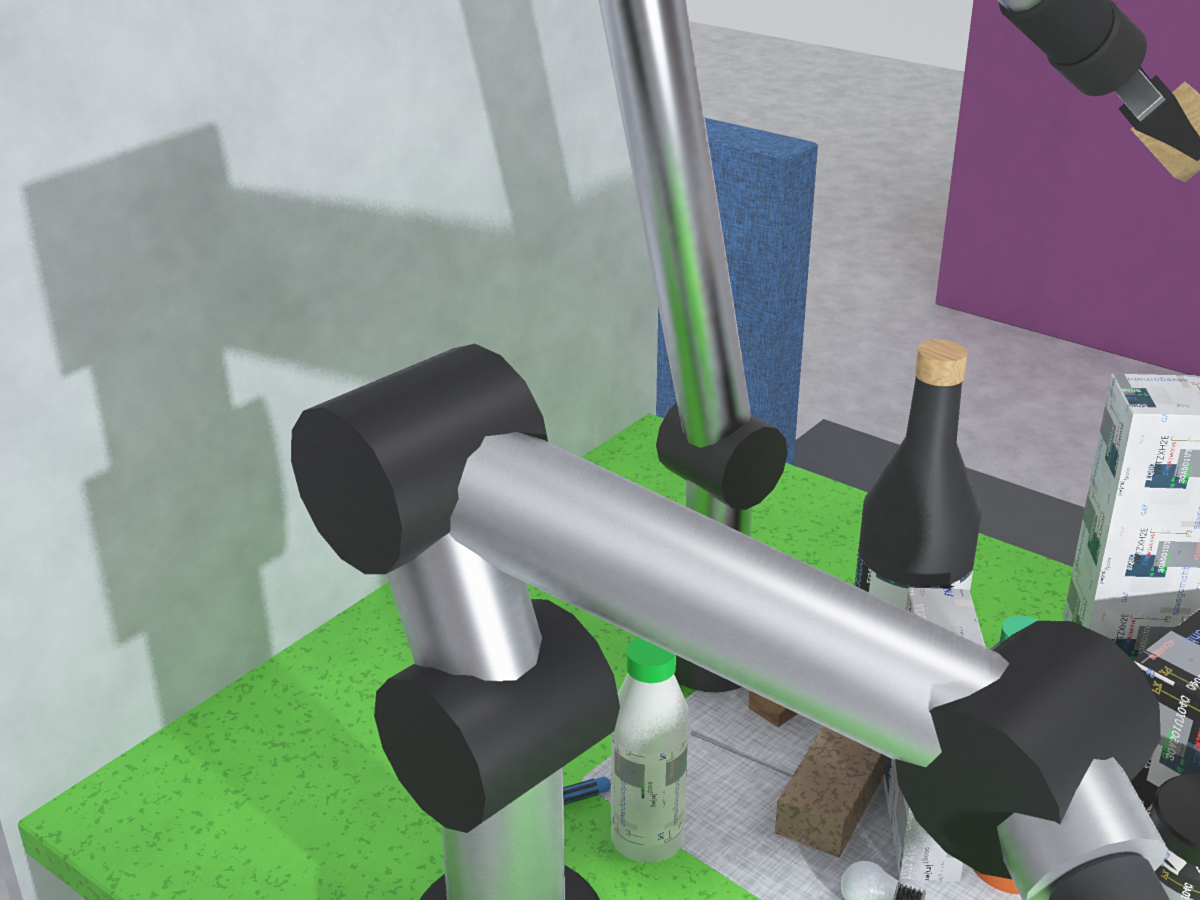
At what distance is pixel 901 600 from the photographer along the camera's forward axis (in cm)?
94.4

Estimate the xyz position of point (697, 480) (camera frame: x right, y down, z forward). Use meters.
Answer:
(0.067, 0.021, 0.999)

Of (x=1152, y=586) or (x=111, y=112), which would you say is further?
(x=1152, y=586)

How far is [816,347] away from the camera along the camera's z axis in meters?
3.438

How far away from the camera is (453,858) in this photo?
790 millimetres

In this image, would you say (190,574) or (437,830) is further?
(190,574)

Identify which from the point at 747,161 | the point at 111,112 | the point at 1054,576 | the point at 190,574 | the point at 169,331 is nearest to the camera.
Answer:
the point at 111,112

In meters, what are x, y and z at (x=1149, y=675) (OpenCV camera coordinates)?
(0.328, 0.135, 0.865)

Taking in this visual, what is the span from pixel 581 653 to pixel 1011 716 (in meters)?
0.220

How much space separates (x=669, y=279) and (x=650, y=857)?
0.368 metres

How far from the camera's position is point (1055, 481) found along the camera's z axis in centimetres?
291.1

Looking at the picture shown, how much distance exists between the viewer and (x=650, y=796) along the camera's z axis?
35.50 inches

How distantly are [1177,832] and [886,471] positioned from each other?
0.276 meters

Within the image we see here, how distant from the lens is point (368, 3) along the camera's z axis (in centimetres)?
98.6

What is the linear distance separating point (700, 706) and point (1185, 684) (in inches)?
13.63

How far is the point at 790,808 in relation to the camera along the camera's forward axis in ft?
3.065

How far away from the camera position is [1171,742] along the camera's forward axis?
0.870 metres
